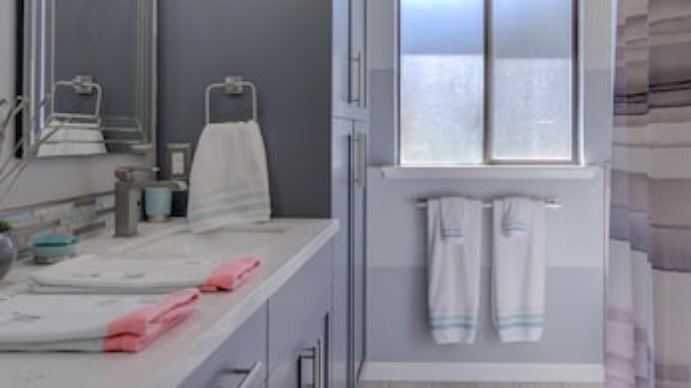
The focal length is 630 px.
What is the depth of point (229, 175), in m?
1.82
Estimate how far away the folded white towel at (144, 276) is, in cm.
106.1
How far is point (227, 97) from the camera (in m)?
1.96
